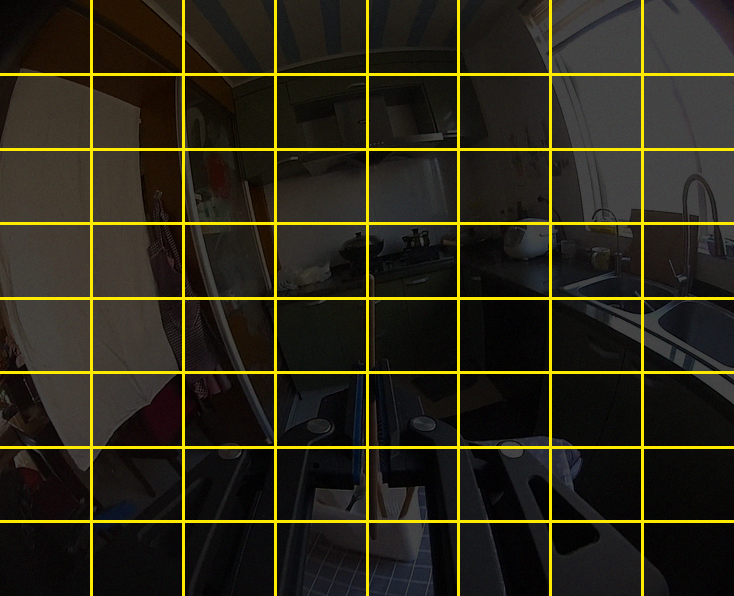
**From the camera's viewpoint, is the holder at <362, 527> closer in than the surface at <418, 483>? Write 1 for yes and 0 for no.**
0

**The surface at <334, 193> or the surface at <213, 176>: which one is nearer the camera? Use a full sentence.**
Between the surface at <334, 193> and the surface at <213, 176>, the one more in the foreground is the surface at <213, 176>.

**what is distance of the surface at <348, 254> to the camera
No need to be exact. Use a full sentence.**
The camera is separated from the surface at <348, 254> by 1.9 meters.

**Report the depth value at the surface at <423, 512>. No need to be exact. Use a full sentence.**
The range from the camera to the surface at <423, 512> is 0.4 meters.

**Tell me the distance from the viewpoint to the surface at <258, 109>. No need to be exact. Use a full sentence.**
In camera coordinates, the surface at <258, 109> has a depth of 1.5 meters.

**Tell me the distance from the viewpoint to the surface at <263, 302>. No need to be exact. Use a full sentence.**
Along the camera's viewing axis, the surface at <263, 302> is 1.8 meters out.

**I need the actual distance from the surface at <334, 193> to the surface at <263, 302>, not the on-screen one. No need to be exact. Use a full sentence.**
The surface at <334, 193> and the surface at <263, 302> sit about 1.0 meters from each other.

